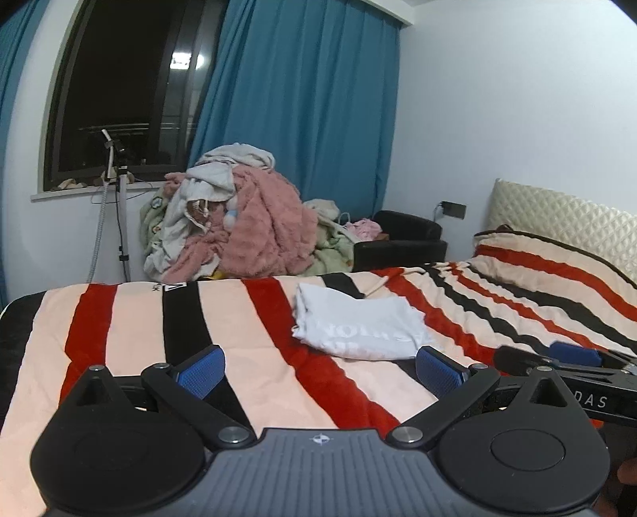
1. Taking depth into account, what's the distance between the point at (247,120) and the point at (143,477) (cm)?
The distance is about 181.4 cm.
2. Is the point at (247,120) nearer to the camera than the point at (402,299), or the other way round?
The nearer one is the point at (402,299).
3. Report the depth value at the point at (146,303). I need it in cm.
The camera is 57.0 cm from the point at (146,303).
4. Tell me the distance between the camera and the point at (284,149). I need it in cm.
It's about 170.7 cm away.
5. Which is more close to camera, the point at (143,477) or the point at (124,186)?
The point at (143,477) is closest.
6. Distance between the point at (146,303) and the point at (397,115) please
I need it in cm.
Just about 211.4 cm.
